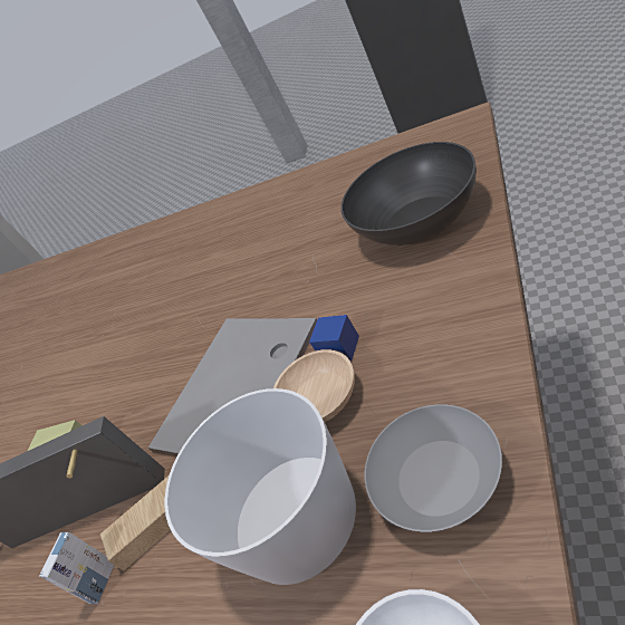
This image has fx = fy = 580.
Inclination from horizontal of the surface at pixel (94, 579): 90°
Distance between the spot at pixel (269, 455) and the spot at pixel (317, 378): 10cm
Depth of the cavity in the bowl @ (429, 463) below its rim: 2cm
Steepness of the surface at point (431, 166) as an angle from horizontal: 56°
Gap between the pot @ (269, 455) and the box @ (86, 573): 13cm
